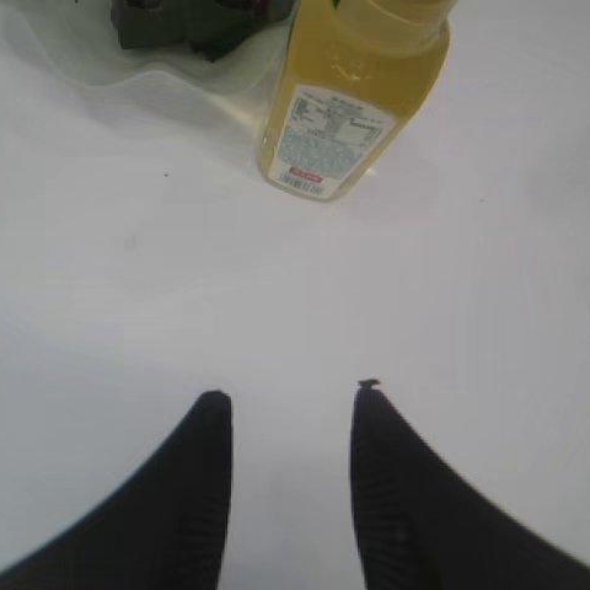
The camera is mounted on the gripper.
Tell me the end-effector-frame translation to the yellow bottle at pixel (x=364, y=58). Tell me briefly.
Answer: 1.0 in right, 2.7 in up and 5.2 in forward, relative to the hand.
